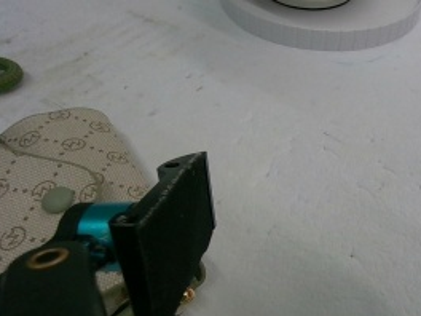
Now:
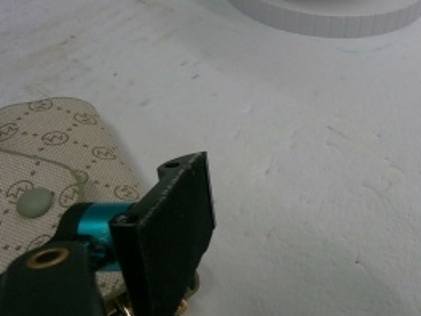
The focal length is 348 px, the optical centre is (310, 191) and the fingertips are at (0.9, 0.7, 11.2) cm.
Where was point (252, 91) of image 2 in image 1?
[253, 101]
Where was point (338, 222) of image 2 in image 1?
[334, 220]
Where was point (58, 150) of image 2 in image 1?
[76, 155]
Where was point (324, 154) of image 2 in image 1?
[321, 157]
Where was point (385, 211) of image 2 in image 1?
[377, 209]
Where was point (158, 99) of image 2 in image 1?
[165, 109]
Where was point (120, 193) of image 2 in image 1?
[133, 193]
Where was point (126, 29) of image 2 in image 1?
[135, 46]
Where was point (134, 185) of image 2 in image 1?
[146, 186]
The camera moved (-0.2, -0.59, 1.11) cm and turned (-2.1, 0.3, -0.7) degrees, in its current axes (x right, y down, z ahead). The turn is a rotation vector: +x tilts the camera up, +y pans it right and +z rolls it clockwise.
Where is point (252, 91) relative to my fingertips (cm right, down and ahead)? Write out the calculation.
In image 1: (253, 101)
Lens distortion: small
With the camera's turn undone = (253, 101) rotated by (2.1, -0.3, 0.7) degrees = (252, 86)
Parallax in y = 86 − 91 = -5 px, too small to triangulate
Estimated depth ≈ 19.2 cm
Right of the camera = (x − centre x) × depth ÷ focal length = (252 − 310) × 19.2 ÷ 348 = -3.2 cm
Down from the camera = (y − centre y) × depth ÷ focal length = (91 − 191) × 19.2 ÷ 348 = -5.5 cm
From the fingertips = (right, down, depth) − fingertips = (-3.2, -5.5, 19.2) − (0.9, 0.7, 11.2) = (-4.1, -6.2, 8.0) cm
Between the fingers? no
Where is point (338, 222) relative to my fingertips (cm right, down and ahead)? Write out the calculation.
In image 1: (334, 220)
Lens distortion: small
With the camera's turn undone = (334, 220) rotated by (2.1, -0.3, 0.7) degrees = (332, 207)
Parallax in y = 207 − 222 = -15 px
Pixels from centre = 207 − 191 = 16 px
Depth = (focal length × move down − pixels from centre × move ahead) ÷ parallax = (348 × (-0.59) − 16 × 1.11) ÷ (-15) = (-205.32 − 17.76) ÷ (-15) = -223.08 ÷ (-15) = 14.9 cm
Right of the camera = (x − centre x) × depth ÷ focal length = (338 − 310) × 14.9 ÷ 348 = 1.2 cm
Down from the camera = (y − centre y) × depth ÷ focal length = (222 − 191) × 14.9 ÷ 348 = 1.3 cm
From the fingertips = (right, down, depth) − fingertips = (1.2, 1.3, 14.9) − (0.9, 0.7, 11.2) = (0.3, 0.6, 3.7) cm
Between the fingers? no
